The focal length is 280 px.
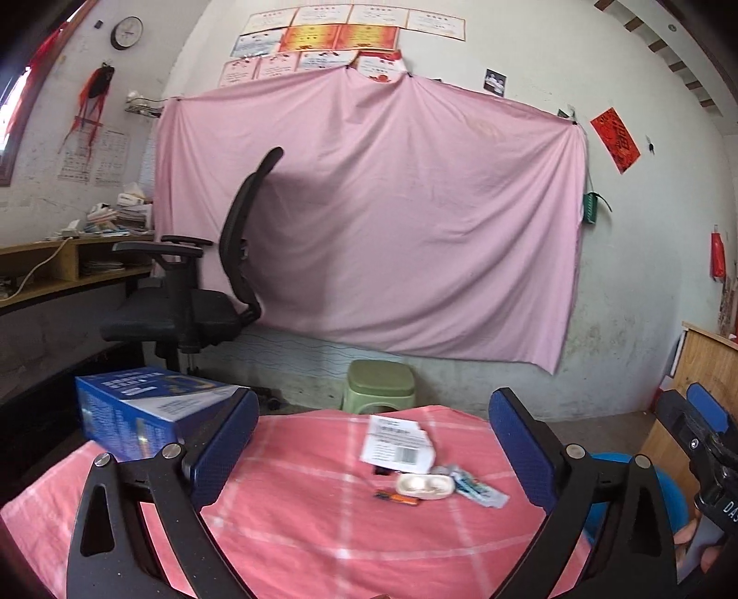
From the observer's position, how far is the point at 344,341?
104.6 cm

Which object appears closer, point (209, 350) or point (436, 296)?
point (436, 296)

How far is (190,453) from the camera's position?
0.201ft

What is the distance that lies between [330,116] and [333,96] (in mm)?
96

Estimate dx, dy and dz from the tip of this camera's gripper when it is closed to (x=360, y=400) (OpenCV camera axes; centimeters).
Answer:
(-2.9, 24.2, 71.6)

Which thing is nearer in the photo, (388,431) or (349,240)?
(388,431)

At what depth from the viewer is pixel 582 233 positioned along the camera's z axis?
37.31 inches

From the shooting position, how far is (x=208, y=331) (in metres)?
0.625

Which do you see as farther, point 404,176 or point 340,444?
point 404,176

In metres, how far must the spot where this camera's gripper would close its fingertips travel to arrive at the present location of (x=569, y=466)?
0.094

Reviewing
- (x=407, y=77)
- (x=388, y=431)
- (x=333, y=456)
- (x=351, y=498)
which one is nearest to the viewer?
(x=351, y=498)

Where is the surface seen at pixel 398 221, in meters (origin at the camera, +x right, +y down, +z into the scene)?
(0.099, -0.313, 0.955)

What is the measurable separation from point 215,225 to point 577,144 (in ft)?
5.053

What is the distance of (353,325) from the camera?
1023 mm

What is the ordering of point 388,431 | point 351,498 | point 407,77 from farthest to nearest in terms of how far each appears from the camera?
point 407,77, point 388,431, point 351,498

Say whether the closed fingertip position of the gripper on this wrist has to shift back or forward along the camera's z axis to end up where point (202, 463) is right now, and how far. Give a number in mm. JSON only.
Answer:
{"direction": "back", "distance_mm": 71}

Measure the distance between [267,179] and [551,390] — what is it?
153.4cm

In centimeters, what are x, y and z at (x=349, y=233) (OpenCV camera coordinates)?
(-7.2, -27.1, 96.7)

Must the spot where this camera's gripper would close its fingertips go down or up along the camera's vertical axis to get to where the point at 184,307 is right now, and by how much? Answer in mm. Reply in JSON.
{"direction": "up", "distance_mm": 42}

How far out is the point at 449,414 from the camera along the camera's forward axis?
0.367 metres

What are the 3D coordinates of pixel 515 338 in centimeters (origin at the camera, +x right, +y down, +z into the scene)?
(58.8, 11.2, 103.1)

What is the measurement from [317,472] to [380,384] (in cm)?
63.6

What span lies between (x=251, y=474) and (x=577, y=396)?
1508mm

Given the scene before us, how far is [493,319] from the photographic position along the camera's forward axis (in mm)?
1004

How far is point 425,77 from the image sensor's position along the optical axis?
83.8 centimetres

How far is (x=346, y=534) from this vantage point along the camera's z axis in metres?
0.170

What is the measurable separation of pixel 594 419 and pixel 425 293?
1.261 m
